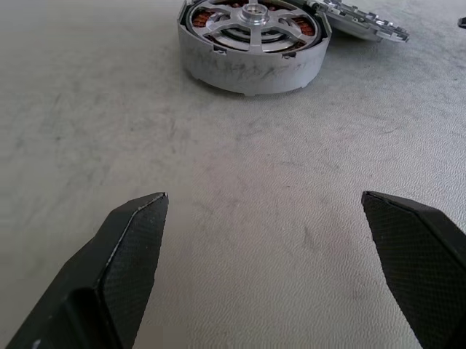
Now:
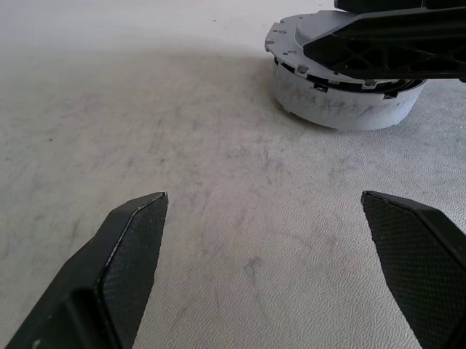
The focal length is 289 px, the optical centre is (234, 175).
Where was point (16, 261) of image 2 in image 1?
out of view
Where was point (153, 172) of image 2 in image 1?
[46, 152]
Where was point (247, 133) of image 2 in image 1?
[154, 104]
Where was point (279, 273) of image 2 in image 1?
[177, 240]
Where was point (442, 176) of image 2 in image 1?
[344, 132]
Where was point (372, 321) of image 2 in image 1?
[267, 275]
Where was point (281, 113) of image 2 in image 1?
[192, 81]
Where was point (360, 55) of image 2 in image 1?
moved
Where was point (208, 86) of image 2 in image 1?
[115, 57]
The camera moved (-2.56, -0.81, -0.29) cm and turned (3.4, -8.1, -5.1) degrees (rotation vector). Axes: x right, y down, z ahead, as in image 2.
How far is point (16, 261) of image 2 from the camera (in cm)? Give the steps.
Match in image 1: out of view, so can't triangulate
Estimated depth ~ 11.2 cm
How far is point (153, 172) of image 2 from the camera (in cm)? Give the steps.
Match in image 1: (46, 152)
Lens distortion: small
Corrected for the turn = (46, 152) rotated by (-3.4, 8.1, 5.1) degrees = (102, 157)
Parallax in x = 102 - 153 = -51 px
Pixels from centre = 102 - 234 = -132 px
Depth = (focal length * move right - pixels from centre * move ahead) / parallax = (289 * (-2.56) - (-132) * (-0.29)) / (-51) = (-739.84 - 38.28) / (-51) = -778.12 / (-51) = 15.3 cm
